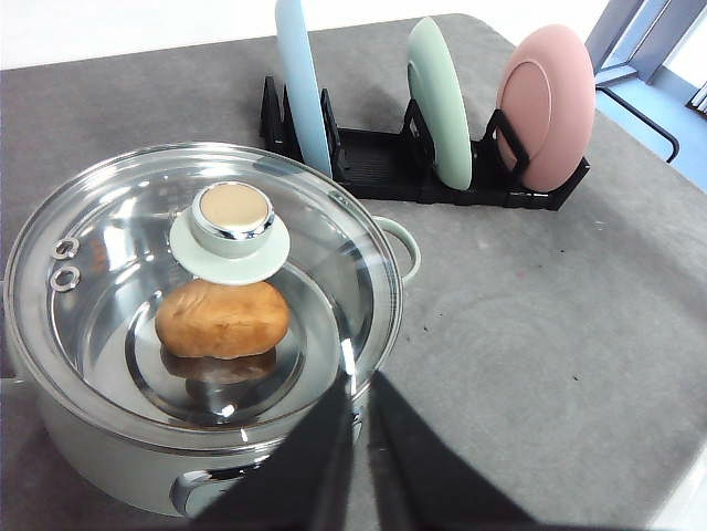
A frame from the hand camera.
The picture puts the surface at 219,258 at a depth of 29 centimeters.
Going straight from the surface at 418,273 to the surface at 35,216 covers 36 centimeters.
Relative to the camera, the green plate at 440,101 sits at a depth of 54 centimeters.
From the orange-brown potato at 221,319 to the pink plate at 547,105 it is 44 centimeters.
